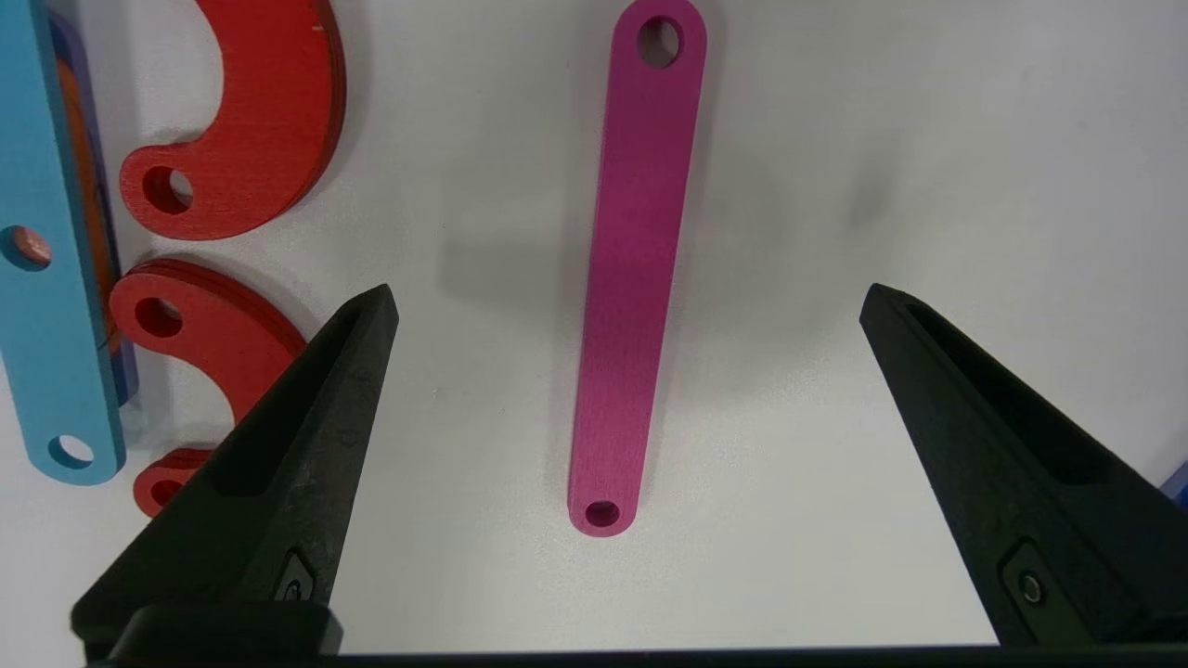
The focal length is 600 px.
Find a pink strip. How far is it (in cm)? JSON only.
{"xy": [653, 94], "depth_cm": 11.5}
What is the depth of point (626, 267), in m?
0.130
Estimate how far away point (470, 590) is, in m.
0.176
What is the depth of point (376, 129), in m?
0.123
